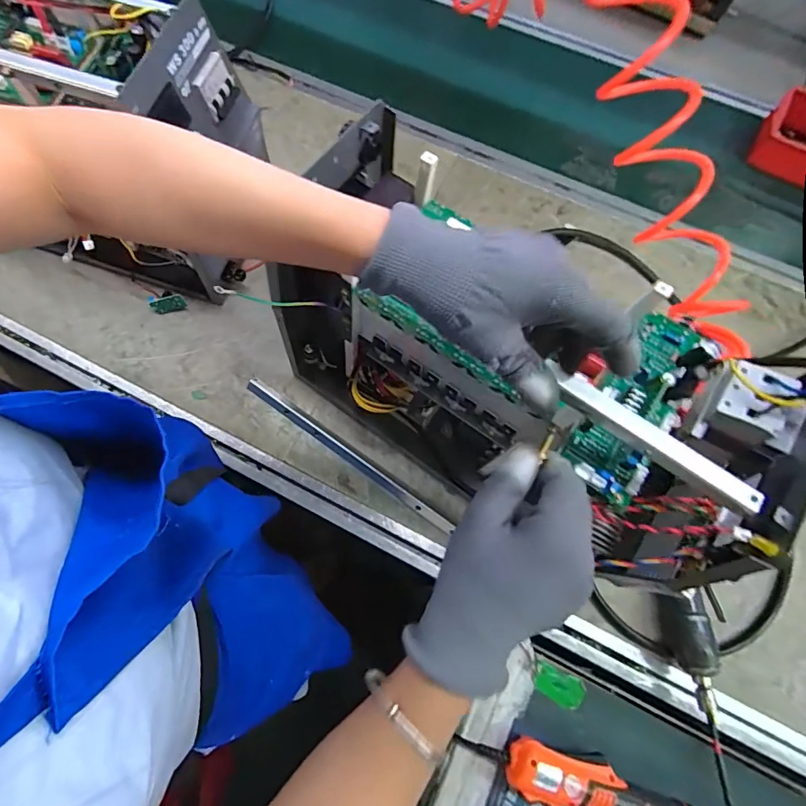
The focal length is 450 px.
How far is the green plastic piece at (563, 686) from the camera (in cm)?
50.9
